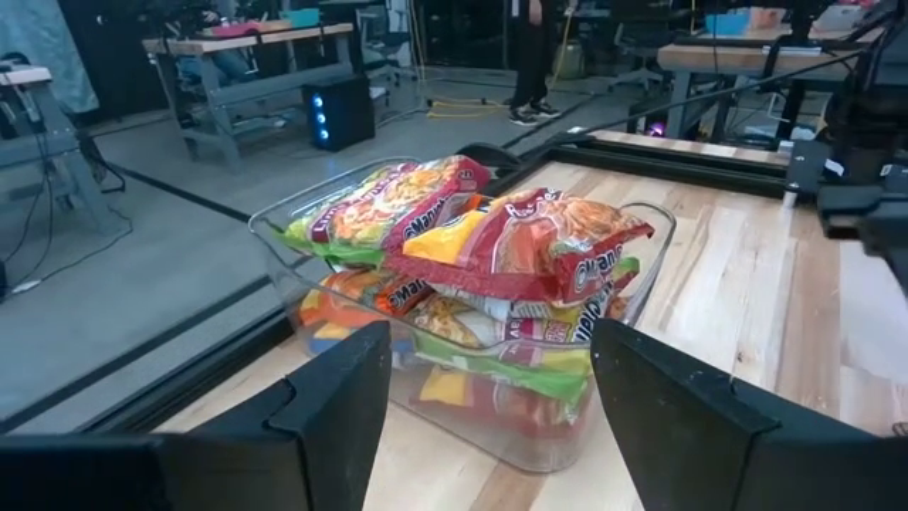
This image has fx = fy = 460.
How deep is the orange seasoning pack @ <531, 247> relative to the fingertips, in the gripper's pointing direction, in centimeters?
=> ~12.2 cm.
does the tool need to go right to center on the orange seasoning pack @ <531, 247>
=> Yes.
